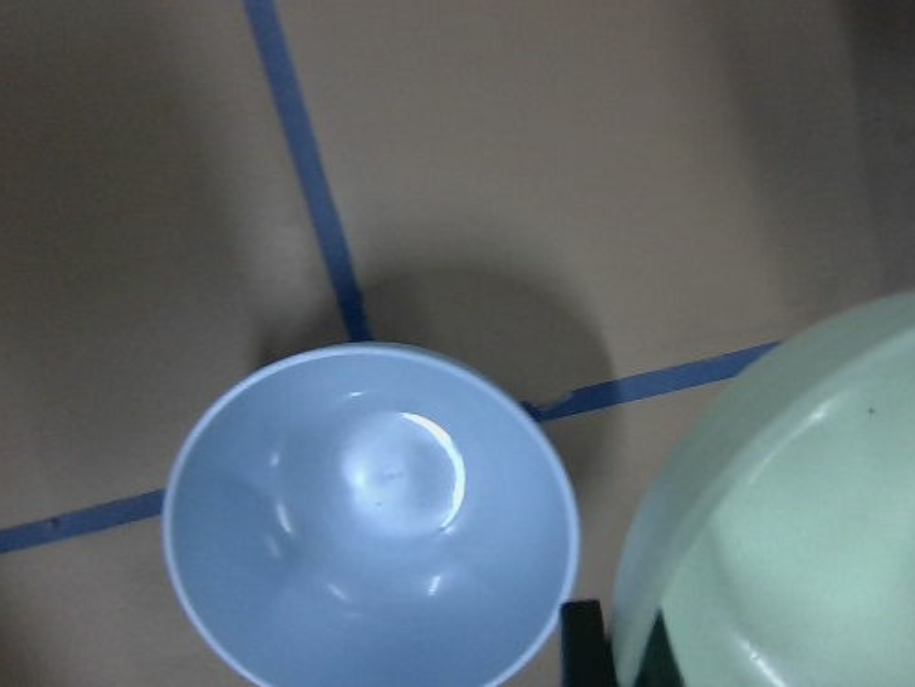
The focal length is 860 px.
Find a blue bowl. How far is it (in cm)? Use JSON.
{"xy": [372, 527], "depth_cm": 33.1}
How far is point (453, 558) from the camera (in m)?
0.330
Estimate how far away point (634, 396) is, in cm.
32.9
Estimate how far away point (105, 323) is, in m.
0.314
